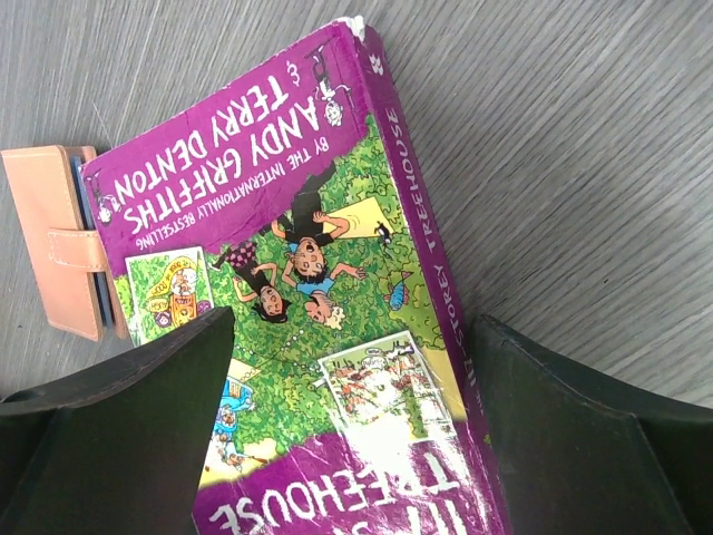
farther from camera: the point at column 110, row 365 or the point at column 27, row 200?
point at column 27, row 200

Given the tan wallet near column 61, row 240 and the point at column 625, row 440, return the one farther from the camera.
tan wallet near column 61, row 240

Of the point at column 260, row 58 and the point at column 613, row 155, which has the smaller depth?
point at column 613, row 155

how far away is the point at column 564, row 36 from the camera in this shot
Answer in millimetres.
119

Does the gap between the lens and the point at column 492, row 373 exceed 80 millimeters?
yes

